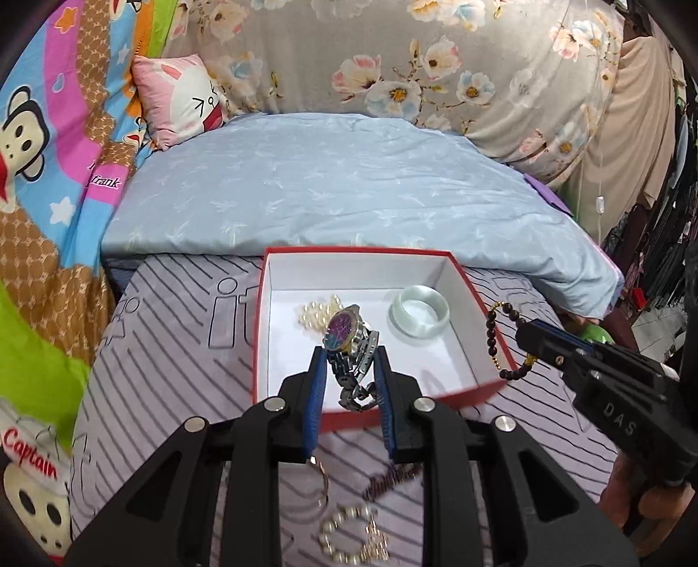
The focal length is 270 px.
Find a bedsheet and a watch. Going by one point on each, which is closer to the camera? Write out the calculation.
Bedsheet: at (260, 182), depth ≈ 46.5 cm
Watch: at (350, 343), depth ≈ 12.3 cm
Compare the depths: 12.3 < 46.5
Closer: watch
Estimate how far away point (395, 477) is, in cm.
18.7
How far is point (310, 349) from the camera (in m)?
0.275
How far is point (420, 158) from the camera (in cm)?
72.6
